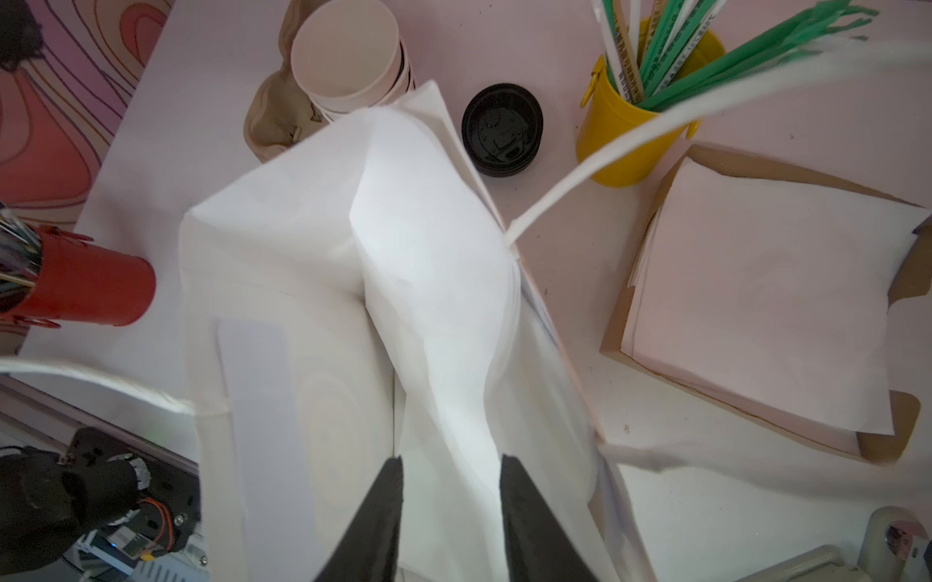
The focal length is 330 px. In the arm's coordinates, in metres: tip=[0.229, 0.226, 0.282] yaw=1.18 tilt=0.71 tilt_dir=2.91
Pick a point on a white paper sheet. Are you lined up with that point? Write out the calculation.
White paper sheet: at (774, 261)
Spot straight below the gripper: (485, 402)
Gap right in the picture: about 0.276 m
Gap up in the picture: about 0.126 m
Picture right, in the arm's axes = (cos(yaw), sin(yaw)) = (cos(1.18), sin(1.18)) = (0.381, 0.925)
Picture up, in the arm's axes = (-sin(yaw), cos(yaw)) = (-0.925, 0.381)
Move = gap right * picture right + gap up * picture up = 0.276 * (0.381, 0.925) + 0.126 * (-0.925, 0.381) = (-0.011, 0.303) m
New position = tip + move = (0.229, 0.226) + (-0.011, 0.303) = (0.218, 0.529) m
Distance to move = sqrt((-0.011)^2 + 0.303^2) = 0.303 m
Lined up (within 0.02 m)? 0.303 >= 0.02, so no
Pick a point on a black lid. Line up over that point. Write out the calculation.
Black lid: at (503, 118)
Spot straight below the gripper: (485, 402)
Gap right in the picture: about 0.027 m
Gap up in the picture: about 0.307 m
Picture right, in the arm's axes = (cos(yaw), sin(yaw)) = (cos(1.18), sin(1.18)) = (0.381, 0.925)
Picture up, in the arm's axes = (-sin(yaw), cos(yaw)) = (-0.925, 0.381)
Move = gap right * picture right + gap up * picture up = 0.027 * (0.381, 0.925) + 0.307 * (-0.925, 0.381) = (-0.274, 0.142) m
New position = tip + move = (0.229, 0.226) + (-0.274, 0.142) = (-0.045, 0.368) m
Distance to move = sqrt((-0.274)^2 + 0.142^2) = 0.309 m
Lined up to begin with (within 0.02 m)? 0.309 >= 0.02, so no
